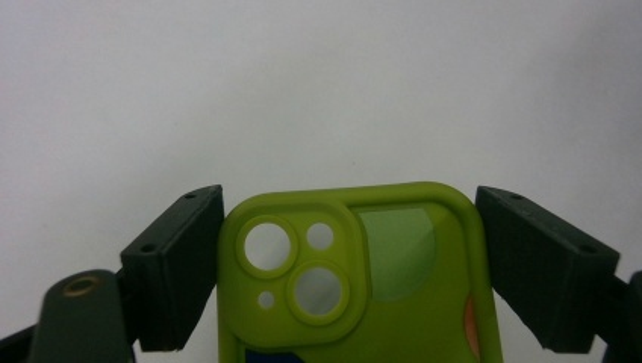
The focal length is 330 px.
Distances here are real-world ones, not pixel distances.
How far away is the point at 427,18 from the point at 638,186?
144 millimetres

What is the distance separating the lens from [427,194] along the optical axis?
0.084m

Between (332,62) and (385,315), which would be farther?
(332,62)

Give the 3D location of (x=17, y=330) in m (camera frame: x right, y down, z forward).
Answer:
(-0.119, 0.058, 0.128)

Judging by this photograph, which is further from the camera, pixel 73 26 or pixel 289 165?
pixel 73 26

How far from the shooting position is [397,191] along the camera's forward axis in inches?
3.32

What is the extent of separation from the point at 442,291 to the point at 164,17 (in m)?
0.217

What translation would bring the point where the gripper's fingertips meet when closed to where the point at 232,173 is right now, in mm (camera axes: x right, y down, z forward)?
(-52, -12, 46)

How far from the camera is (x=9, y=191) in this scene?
6.04 inches

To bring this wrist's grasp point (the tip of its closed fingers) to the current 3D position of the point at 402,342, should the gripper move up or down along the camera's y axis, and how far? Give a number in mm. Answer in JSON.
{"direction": "down", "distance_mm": 33}

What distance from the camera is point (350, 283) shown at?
3.18 inches

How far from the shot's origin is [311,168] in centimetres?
16.2

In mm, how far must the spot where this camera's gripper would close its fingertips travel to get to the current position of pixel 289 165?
57

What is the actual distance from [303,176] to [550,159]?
12.6 cm

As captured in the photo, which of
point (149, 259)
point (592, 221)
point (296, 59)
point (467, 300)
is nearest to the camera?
point (149, 259)

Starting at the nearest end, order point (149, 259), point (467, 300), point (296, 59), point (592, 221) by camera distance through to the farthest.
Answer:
1. point (149, 259)
2. point (467, 300)
3. point (592, 221)
4. point (296, 59)

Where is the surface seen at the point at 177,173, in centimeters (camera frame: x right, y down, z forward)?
(-6.9, -0.4, 15.9)

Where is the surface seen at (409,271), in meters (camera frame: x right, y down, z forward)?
(0.022, 0.023, 0.082)

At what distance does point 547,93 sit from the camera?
0.184m

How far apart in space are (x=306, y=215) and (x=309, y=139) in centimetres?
9.1

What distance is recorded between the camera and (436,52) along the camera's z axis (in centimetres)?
19.4

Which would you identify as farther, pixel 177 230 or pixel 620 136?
pixel 620 136

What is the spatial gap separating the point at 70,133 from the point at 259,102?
0.098m

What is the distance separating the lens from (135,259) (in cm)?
6.2

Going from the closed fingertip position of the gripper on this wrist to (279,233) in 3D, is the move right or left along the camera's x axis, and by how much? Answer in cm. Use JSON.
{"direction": "left", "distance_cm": 2.8}

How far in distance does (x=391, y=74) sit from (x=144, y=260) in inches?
6.44

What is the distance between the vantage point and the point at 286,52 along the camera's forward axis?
0.192m
